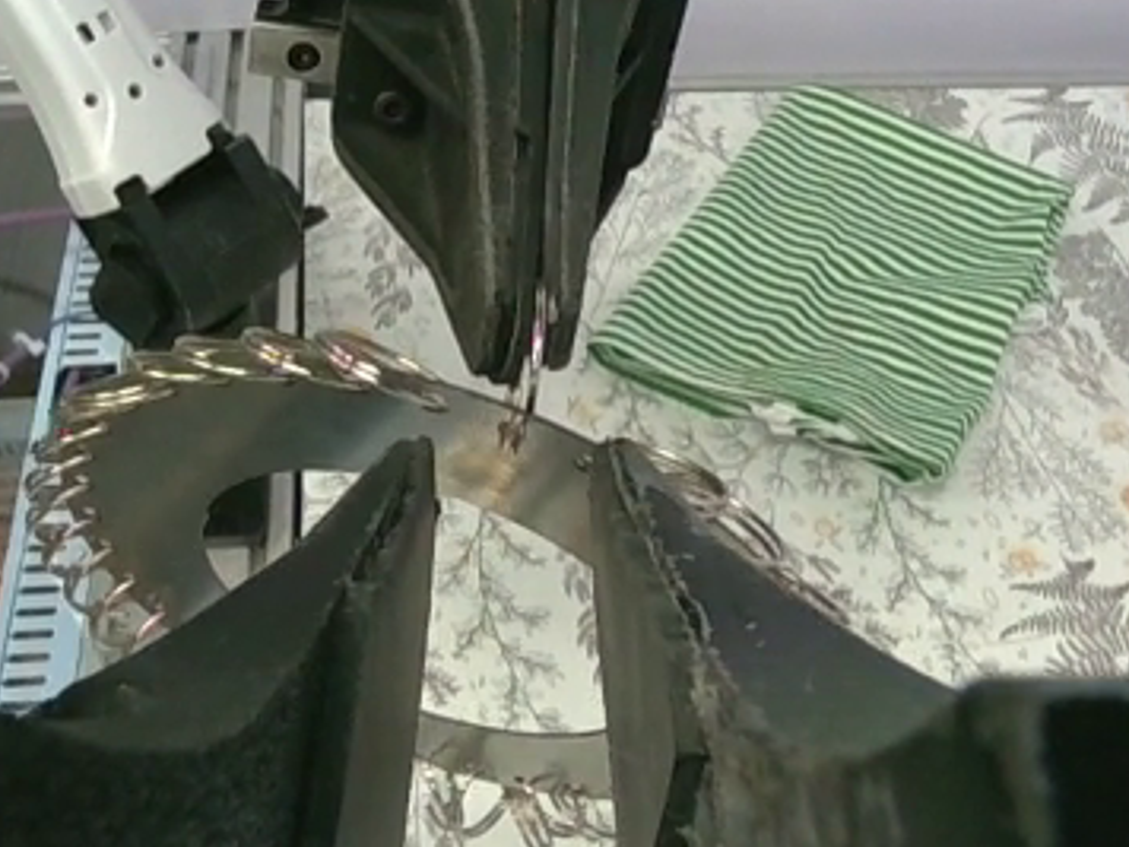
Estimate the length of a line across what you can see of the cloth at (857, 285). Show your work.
True size ~ 18.6 cm
Endpoints: (693, 218), (1005, 345)
Apparent size = sqrt((1005 - 693)**2 + (345 - 218)**2) = 337 px
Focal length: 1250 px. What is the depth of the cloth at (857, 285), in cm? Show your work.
Distance = focal length * true size / apparent size = 1250 * 18.6 / 337 = 69.0 cm
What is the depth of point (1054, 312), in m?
0.711
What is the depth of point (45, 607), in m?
0.551
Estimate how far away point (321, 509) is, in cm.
59.4
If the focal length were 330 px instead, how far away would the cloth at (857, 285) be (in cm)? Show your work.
Distance = focal length * true size / apparent size = 330 * 18.6 / 337 = 18.2 cm
